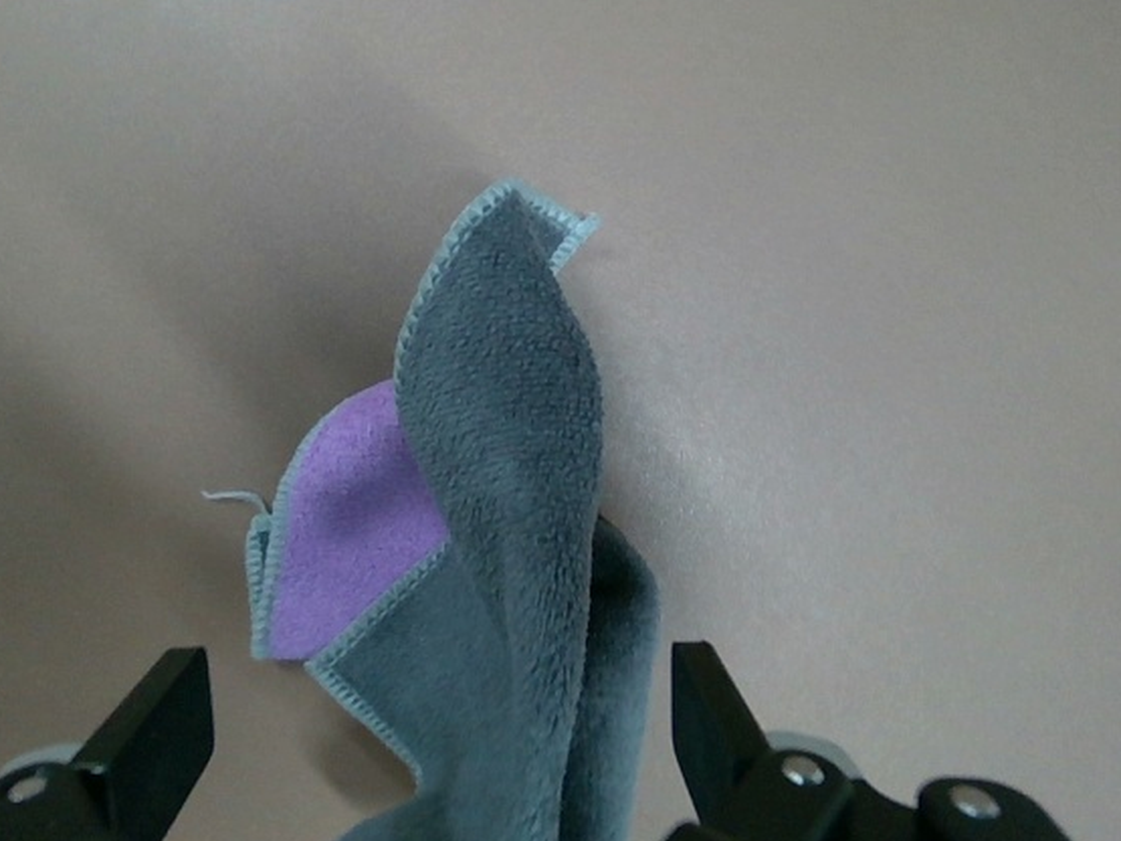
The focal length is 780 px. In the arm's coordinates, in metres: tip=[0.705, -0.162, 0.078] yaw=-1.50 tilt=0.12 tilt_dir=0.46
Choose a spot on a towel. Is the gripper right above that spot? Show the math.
Towel: pixel (443, 573)
Where the gripper would land: (469, 566)
Gap right in the image ≈ -0.007 m
Gap up in the image ≈ -0.002 m
Image right, in the arm's axes = (cos(yaw), sin(yaw)) = (cos(-1.50), sin(-1.50)) = (0.071, -0.997)
Image up, in the arm's axes = (-sin(yaw), cos(yaw)) = (0.997, 0.071)
Move = gap right × image right + gap up × image up = -0.007 × (0.071, -0.997) + (-0.002) × (0.997, 0.071) = (-0.002, 0.007) m
Goal = tip + move = (0.705, -0.162) + (-0.002, 0.007) = (0.703, -0.155) m
Length of the move = √((-0.002)² + 0.007²) = 0.007 m
Lined up (within 0.02 m)? 0.007 < 0.02, so yes
